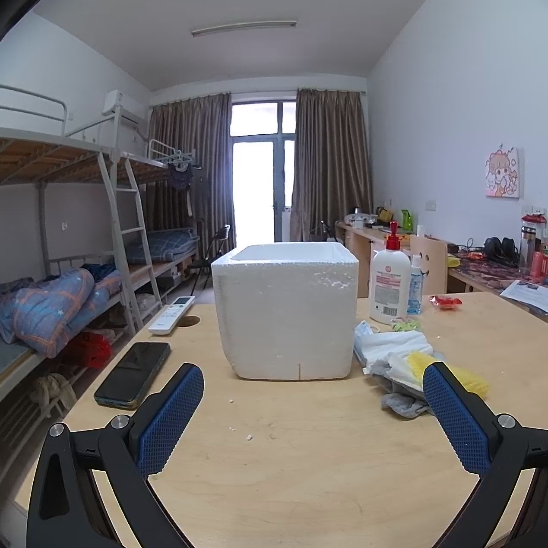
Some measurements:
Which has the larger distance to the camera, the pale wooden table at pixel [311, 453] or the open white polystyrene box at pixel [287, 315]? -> open white polystyrene box
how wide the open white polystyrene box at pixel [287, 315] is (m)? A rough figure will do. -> 0.17
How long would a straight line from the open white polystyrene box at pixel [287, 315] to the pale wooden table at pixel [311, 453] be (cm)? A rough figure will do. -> 16
